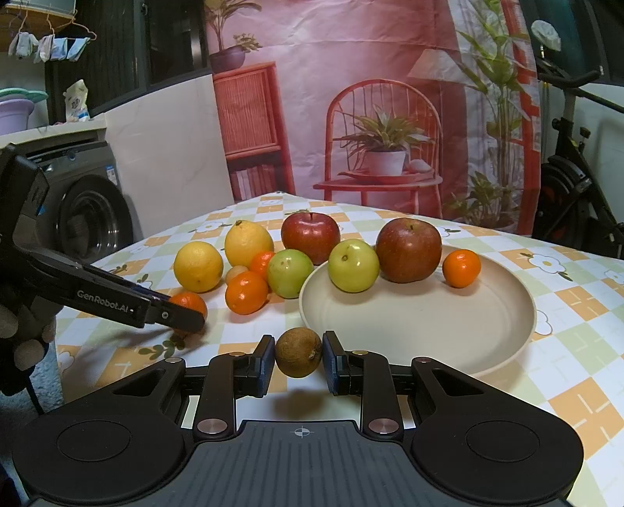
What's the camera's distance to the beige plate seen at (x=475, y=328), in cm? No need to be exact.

20 centimetres.

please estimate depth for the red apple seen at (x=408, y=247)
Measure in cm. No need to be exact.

24 centimetres.

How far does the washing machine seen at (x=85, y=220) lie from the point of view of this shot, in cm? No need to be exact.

104 centimetres.

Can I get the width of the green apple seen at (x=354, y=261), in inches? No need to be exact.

2 inches.

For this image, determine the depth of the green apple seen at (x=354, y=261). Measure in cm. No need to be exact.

25 centimetres.

